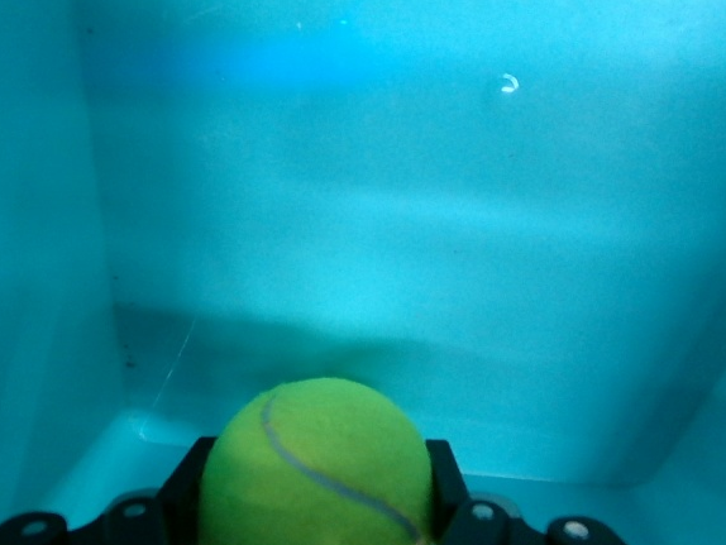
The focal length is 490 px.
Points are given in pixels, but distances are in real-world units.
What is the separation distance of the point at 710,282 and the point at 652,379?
1.67 inches

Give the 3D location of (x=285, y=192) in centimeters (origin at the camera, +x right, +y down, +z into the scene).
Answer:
(-2.3, -2.4, 14.6)

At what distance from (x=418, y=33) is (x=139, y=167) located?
0.086 m

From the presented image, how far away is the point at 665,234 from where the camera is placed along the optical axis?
6.07 inches

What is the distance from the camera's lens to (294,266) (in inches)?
6.26

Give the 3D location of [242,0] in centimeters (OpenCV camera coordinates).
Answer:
(-3.0, -6.7, 12.1)

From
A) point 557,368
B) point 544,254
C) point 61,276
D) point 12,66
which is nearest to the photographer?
point 12,66

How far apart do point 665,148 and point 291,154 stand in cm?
10.7

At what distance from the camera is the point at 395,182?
5.72 inches

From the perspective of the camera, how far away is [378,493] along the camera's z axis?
11.8cm

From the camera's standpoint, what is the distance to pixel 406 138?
0.139 m

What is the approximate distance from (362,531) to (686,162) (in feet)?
0.447

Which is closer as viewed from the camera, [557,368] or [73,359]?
[73,359]

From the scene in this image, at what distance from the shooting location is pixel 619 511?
0.205 metres

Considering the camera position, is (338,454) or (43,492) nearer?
(338,454)

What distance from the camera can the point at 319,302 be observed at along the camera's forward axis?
16.6cm

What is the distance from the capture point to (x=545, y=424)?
7.66 inches
